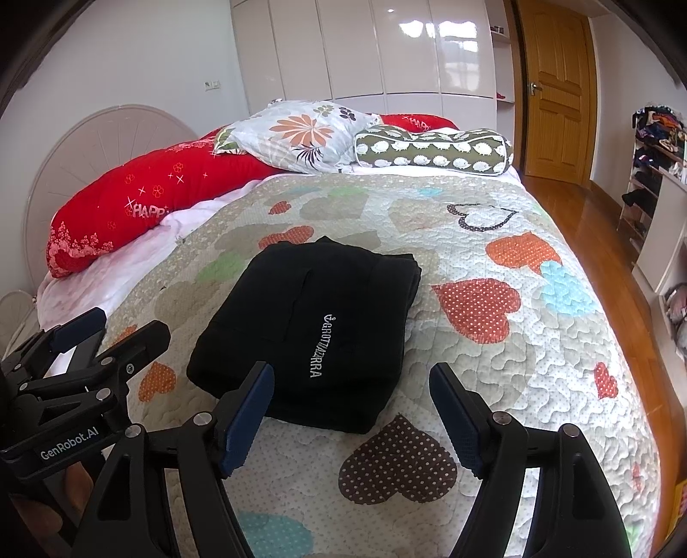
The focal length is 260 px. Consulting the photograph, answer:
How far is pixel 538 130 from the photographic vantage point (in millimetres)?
1690

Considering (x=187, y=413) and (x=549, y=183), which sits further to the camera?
(x=549, y=183)

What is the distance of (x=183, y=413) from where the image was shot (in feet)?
0.657

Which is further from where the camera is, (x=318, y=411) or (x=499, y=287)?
(x=499, y=287)

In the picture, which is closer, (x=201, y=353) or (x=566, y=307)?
(x=201, y=353)

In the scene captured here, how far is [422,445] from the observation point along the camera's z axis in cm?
16.5

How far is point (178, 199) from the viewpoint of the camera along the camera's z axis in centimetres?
64.2

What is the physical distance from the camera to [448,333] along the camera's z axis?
0.232 metres

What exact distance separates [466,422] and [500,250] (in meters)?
0.288

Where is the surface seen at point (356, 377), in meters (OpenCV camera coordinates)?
(0.005, 0.058, 0.183)

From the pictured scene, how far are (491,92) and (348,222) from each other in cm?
199.7

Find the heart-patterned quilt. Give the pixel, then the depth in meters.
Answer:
[494, 344], 0.214 meters

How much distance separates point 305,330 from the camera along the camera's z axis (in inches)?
8.46

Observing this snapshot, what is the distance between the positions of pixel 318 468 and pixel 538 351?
0.215 meters

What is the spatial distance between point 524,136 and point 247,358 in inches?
115.76

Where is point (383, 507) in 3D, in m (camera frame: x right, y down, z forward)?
(0.022, 0.140, 0.133)

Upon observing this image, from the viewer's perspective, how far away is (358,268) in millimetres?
251

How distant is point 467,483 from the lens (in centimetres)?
13.4
